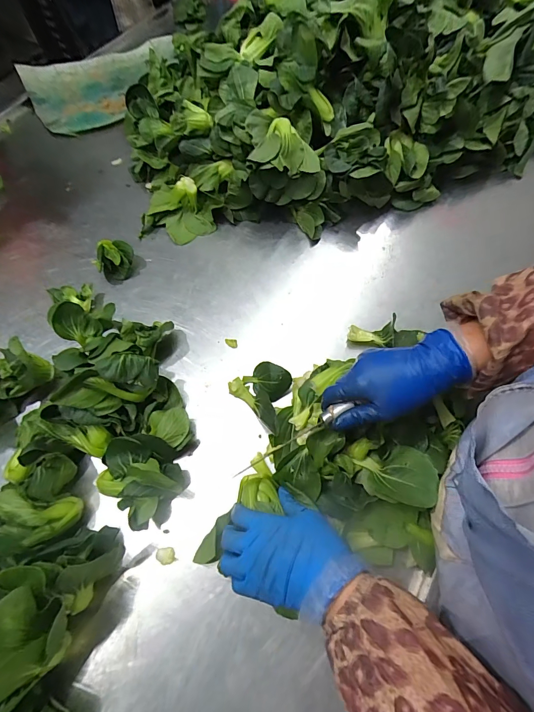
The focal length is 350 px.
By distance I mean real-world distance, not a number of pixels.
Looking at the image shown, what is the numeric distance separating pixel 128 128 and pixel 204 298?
36.8 cm

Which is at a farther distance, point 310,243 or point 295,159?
point 310,243

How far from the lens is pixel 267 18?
52.8 centimetres

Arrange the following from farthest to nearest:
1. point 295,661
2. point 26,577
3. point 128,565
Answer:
point 128,565, point 295,661, point 26,577

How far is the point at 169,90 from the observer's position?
0.581 meters

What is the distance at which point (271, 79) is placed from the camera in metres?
0.515

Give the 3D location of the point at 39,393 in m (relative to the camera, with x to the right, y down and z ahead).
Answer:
(-0.308, 0.051, 0.467)

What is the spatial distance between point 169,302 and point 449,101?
1.702 feet

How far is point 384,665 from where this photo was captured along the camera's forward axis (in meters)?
0.239

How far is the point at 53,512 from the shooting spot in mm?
367

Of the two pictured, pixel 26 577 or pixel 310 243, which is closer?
pixel 26 577

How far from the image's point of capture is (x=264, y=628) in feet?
1.161

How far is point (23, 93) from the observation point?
2.300ft

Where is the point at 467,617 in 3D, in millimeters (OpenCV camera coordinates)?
(172, 225, 297)

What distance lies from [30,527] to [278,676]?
0.934ft

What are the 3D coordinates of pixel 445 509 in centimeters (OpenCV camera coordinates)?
(17.2, 14.8, 33.3)

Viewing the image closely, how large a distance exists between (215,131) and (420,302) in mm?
407

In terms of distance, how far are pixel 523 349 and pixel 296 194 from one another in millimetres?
391

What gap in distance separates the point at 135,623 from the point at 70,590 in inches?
3.04

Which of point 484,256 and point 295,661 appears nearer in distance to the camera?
point 295,661

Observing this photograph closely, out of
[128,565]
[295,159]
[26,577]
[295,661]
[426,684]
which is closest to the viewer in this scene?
[426,684]

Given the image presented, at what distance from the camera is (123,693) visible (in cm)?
33.3

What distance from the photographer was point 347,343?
48.8 cm
